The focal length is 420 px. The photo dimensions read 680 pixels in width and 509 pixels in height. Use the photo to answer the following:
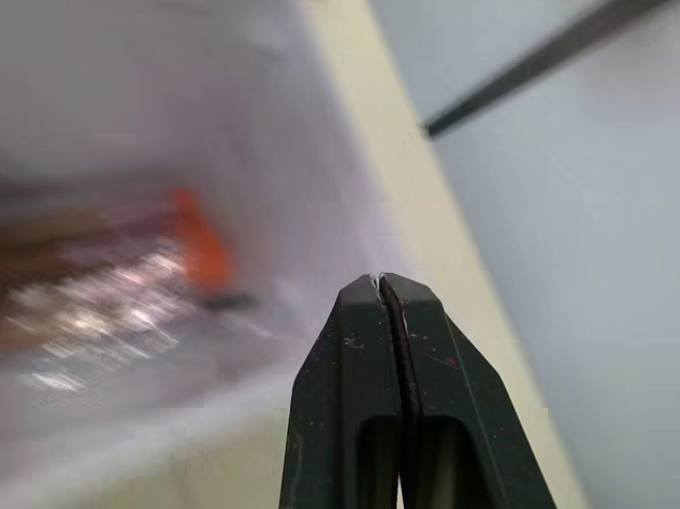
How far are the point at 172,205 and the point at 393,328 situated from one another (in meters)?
0.15

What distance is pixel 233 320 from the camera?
190 millimetres

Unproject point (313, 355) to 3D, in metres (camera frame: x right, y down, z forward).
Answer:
(-0.004, 0.016, 0.067)

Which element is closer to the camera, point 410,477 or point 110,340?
point 410,477

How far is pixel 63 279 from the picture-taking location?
15.7 centimetres

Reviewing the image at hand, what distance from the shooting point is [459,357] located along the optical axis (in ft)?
0.21

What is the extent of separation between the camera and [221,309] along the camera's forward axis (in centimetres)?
18.8

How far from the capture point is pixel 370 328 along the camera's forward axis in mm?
69

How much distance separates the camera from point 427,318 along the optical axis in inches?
2.76

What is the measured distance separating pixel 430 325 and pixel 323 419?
23 millimetres

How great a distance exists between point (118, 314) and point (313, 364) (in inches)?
5.26

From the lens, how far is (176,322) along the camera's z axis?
179 millimetres

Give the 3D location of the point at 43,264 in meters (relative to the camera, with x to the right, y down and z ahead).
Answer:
(-0.110, 0.004, 0.156)

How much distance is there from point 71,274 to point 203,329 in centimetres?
5.5

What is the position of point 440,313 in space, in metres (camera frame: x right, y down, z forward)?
(0.017, 0.010, 0.071)

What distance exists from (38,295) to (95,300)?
0.72 inches

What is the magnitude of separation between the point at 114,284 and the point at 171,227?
0.03 m

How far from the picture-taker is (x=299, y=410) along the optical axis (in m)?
0.06

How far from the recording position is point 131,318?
0.17m
